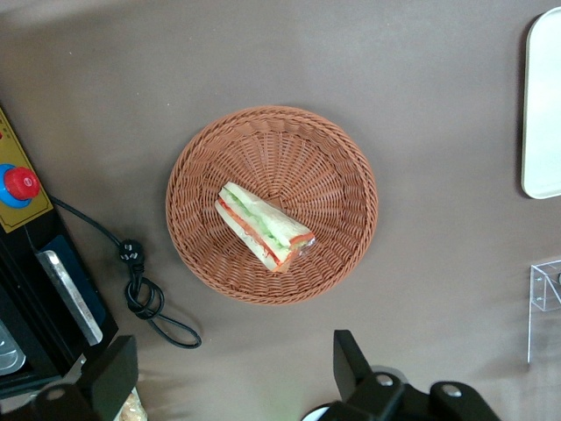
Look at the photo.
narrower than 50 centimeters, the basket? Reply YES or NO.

YES

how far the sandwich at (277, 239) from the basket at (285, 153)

13.3 centimeters

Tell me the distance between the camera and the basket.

48.5 centimeters

